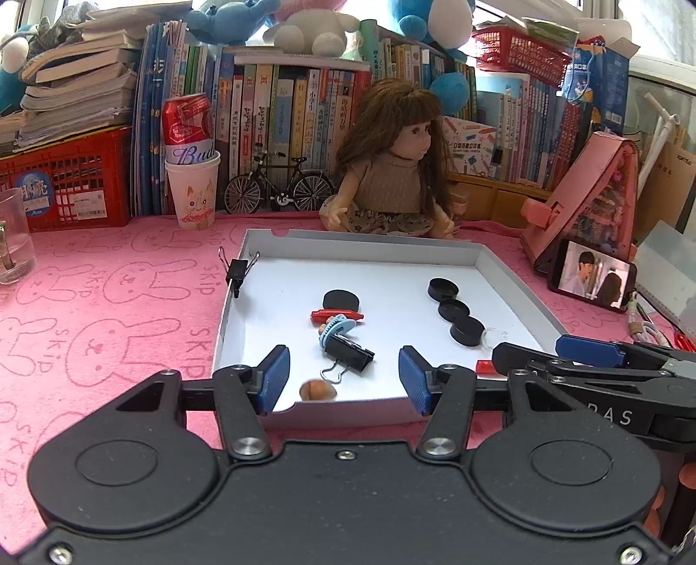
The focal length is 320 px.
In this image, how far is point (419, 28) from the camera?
423mm

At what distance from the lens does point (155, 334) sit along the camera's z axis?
9.34 inches

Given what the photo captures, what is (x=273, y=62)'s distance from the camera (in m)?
0.397

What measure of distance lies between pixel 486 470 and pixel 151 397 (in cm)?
9.0

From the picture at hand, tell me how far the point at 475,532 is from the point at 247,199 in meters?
0.491

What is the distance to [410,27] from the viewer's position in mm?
422

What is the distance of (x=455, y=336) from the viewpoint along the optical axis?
0.937 ft

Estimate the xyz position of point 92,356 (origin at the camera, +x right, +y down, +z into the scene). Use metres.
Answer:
(-0.205, 0.067, 0.197)

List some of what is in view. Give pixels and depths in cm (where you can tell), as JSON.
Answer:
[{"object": "blue clip", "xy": [333, 329], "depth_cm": 25.2}, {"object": "glass", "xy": [13, 244]}, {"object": "white tray", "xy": [370, 257], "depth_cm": 38.9}, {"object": "can", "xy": [189, 129], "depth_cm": 33.4}, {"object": "model bicycle", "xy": [279, 187], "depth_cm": 49.1}, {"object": "doll", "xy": [392, 174], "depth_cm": 42.6}]

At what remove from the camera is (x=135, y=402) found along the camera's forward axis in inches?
2.85

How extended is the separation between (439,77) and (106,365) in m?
0.599

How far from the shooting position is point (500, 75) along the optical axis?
0.527 metres

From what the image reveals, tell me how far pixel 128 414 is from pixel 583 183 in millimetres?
545

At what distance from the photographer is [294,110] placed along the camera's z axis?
46.4 cm

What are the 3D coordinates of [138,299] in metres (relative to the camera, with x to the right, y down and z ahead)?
(-0.202, 0.025, 0.269)

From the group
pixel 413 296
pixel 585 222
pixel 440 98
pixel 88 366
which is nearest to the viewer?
pixel 88 366

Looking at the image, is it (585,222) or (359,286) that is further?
(585,222)

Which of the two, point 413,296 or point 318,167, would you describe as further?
point 318,167
